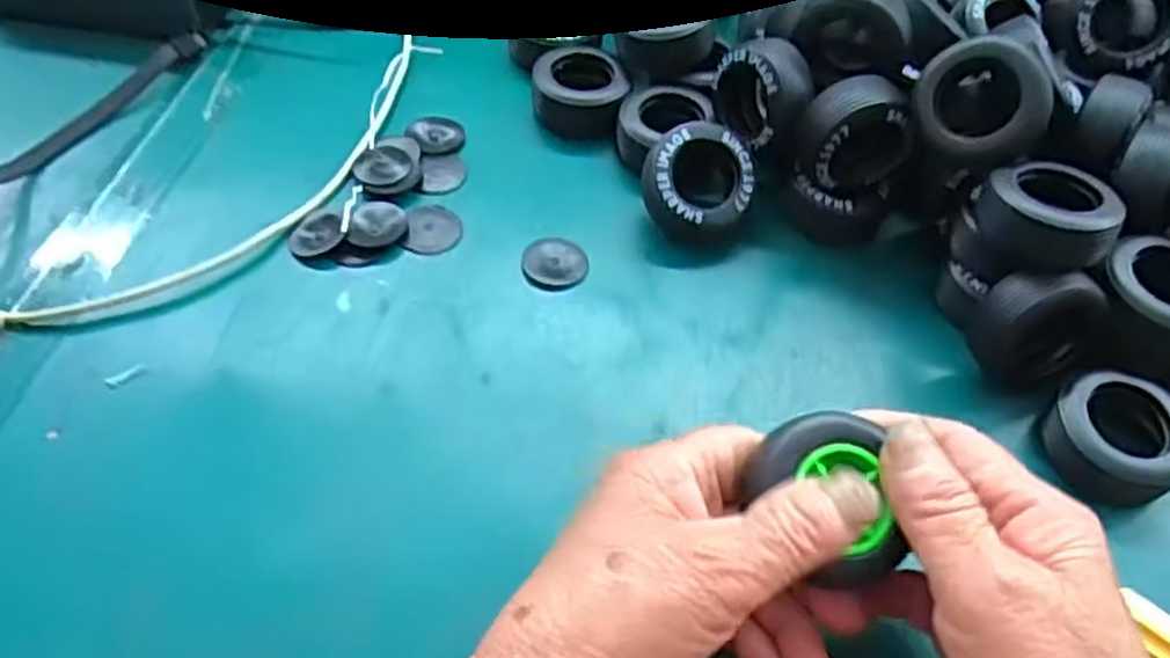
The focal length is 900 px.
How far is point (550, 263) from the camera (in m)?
0.39
